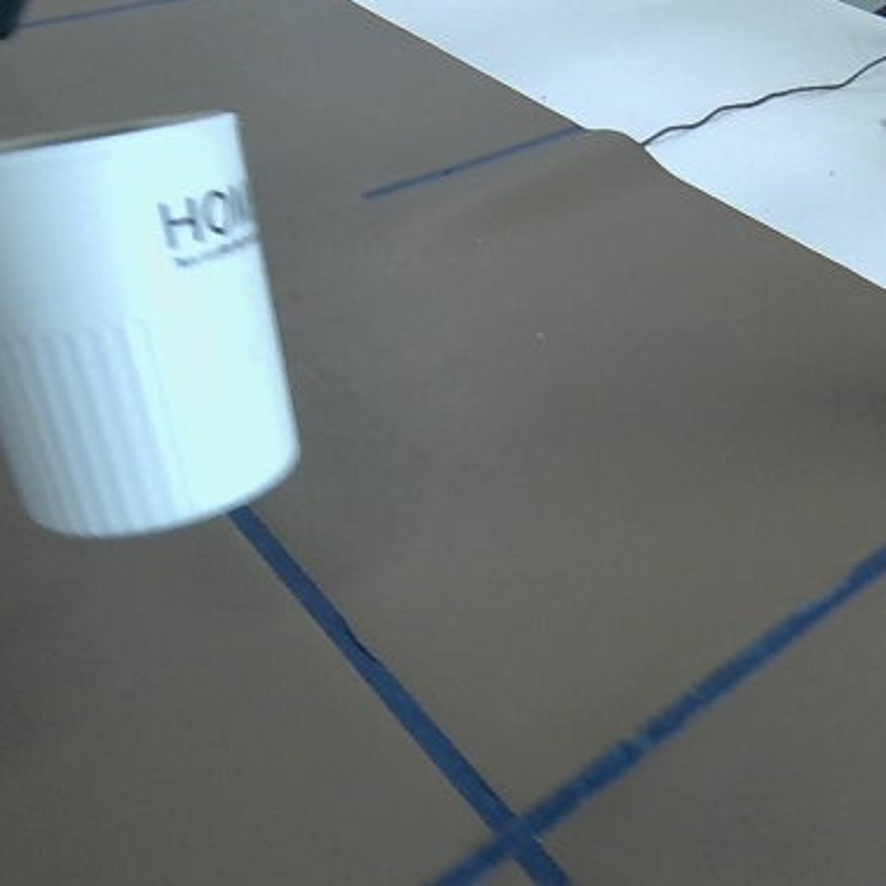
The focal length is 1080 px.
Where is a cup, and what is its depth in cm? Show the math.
Location: (101, 249)
Endpoints: (72, 134), (149, 530)
Apparent size = sqrt((149 - 72)**2 + (530 - 134)**2) = 403 px
Physical size ~ 10.8 cm
Distance from the camera = focal length * physical size / apparent size = 1080 * 10.8 / 403 = 28.9 cm
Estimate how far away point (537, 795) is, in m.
0.381
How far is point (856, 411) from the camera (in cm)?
55.8
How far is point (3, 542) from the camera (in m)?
0.462
